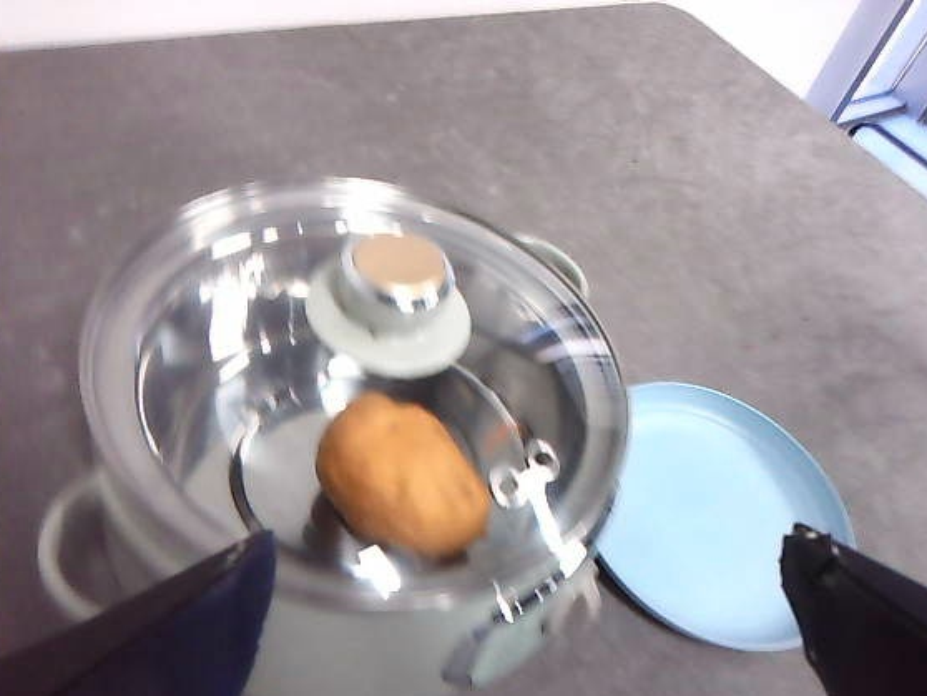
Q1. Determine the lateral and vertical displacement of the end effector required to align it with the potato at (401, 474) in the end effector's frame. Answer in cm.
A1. Left by 6.2 cm, down by 8.5 cm.

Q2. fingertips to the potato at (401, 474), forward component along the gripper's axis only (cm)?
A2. 20.5 cm.

